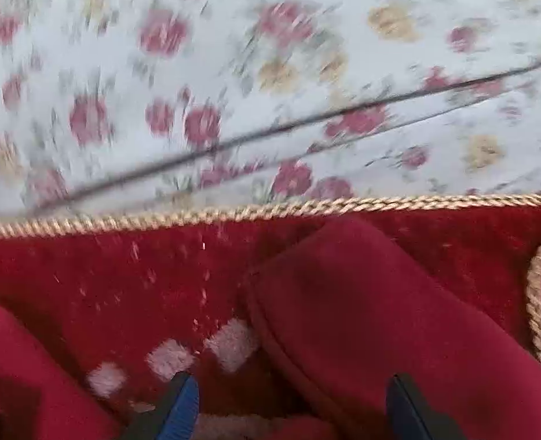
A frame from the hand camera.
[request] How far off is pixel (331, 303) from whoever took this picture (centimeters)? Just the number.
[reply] 14.7
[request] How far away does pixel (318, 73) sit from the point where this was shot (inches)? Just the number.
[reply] 6.9
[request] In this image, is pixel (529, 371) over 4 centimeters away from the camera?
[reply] Yep
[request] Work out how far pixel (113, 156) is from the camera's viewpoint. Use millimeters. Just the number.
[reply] 186
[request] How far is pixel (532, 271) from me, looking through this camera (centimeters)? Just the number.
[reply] 15.6
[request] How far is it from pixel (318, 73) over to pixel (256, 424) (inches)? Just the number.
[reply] 6.6
